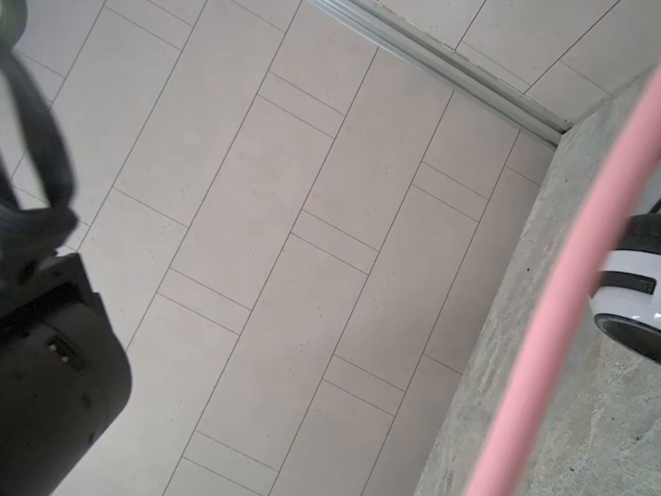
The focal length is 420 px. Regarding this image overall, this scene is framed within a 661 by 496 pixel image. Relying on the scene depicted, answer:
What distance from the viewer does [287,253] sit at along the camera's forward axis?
63.2 centimetres

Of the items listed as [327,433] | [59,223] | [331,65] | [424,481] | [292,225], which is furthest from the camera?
[331,65]

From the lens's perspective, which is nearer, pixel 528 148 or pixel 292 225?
pixel 292 225

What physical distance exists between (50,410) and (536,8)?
0.624 m

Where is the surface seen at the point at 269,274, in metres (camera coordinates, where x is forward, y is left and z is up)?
(0.624, 0.089, -0.041)

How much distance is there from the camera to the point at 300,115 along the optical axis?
667 mm

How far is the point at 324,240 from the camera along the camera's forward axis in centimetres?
64.0

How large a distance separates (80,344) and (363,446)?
528 millimetres

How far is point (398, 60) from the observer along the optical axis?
69.0 centimetres

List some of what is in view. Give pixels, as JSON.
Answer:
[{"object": "pink cable", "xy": [577, 260]}]

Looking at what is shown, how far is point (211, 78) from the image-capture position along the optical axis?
0.663 meters

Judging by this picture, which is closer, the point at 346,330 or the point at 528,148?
the point at 346,330

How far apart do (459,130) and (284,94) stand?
0.277m

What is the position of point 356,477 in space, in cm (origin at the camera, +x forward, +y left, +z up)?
(58.1, -3.9, -31.3)

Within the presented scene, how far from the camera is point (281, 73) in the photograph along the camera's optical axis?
67.3cm

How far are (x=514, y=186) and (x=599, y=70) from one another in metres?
0.175

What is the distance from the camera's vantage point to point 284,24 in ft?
2.238

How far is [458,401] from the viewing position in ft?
1.741
